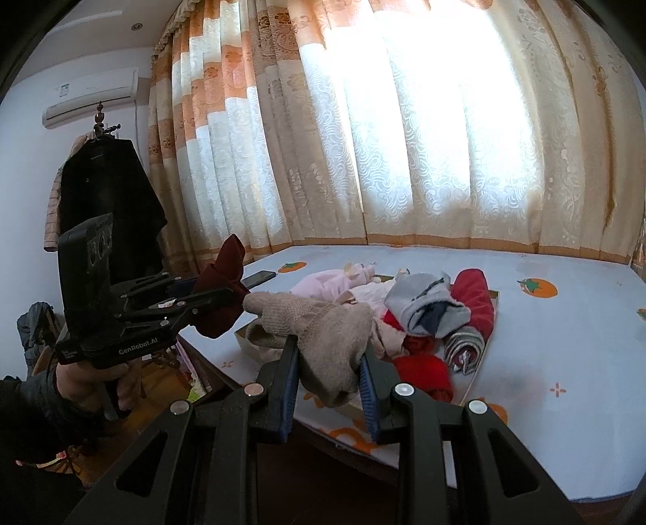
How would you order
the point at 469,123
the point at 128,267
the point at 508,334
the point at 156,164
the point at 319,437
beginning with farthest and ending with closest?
the point at 156,164 → the point at 128,267 → the point at 469,123 → the point at 508,334 → the point at 319,437

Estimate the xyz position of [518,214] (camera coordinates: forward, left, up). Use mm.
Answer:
(450, -465, 154)

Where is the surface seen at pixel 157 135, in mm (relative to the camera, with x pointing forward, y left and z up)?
(1289, 1221, 1046)

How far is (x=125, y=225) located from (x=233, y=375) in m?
1.239

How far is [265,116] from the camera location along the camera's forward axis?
2.494 ft

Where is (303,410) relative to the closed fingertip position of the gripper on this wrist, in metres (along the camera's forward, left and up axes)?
(0.097, 0.022, -0.096)

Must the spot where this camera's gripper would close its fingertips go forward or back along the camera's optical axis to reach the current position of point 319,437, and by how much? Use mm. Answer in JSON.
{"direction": "forward", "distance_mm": 66}

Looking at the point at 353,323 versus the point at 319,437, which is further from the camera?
the point at 319,437

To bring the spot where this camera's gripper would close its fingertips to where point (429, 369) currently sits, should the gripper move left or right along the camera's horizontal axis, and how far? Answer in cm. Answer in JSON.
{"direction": "right", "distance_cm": 9.3}

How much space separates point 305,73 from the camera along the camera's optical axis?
23.29 inches

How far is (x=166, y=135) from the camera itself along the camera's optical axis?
1.284m

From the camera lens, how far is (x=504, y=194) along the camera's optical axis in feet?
1.491

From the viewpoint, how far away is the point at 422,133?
1.666ft

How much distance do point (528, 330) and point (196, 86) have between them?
1618mm

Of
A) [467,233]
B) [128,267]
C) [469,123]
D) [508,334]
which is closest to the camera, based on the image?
[508,334]

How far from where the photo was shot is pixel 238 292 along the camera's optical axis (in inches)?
9.68

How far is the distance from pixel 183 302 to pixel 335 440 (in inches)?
7.48

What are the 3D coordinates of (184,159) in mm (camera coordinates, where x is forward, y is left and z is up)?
(1259, 881, 749)

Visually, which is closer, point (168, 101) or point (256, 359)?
point (256, 359)

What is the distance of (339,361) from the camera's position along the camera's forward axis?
0.101 metres

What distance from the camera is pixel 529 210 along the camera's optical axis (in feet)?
1.406

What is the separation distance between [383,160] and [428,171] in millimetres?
129

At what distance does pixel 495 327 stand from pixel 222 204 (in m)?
1.147

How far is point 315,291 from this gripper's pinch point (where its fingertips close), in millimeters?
220

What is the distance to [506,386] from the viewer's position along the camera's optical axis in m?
0.184

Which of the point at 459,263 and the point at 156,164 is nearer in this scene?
the point at 459,263

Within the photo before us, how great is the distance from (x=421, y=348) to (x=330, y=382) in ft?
0.566
